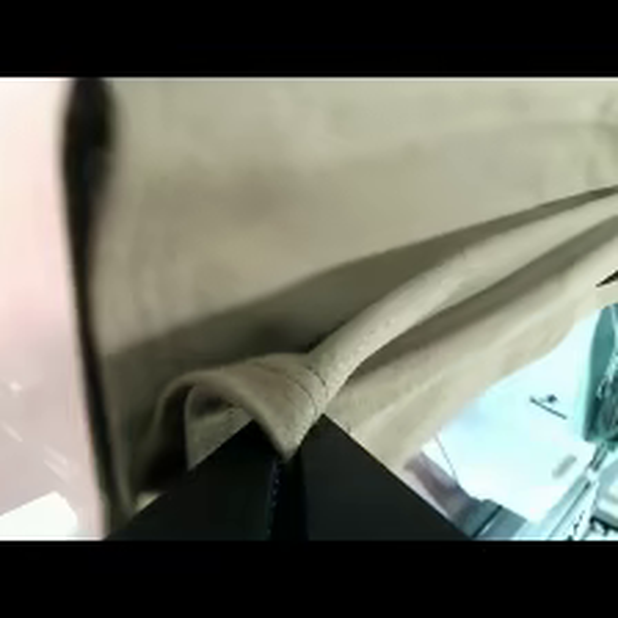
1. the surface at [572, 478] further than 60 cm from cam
Yep.
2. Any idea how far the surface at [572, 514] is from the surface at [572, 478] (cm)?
9.2 cm.
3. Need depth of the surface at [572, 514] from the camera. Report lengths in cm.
88.3 cm.
